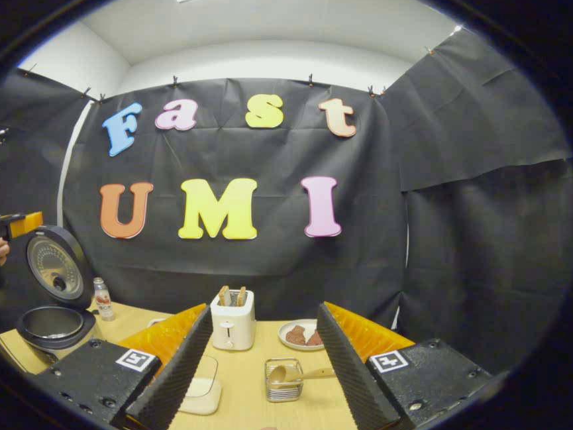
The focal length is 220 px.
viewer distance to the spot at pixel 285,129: 42 inches.
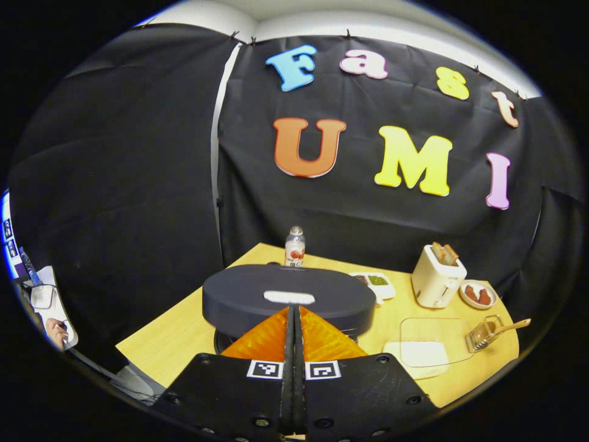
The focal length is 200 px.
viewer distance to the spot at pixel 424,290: 18 inches.
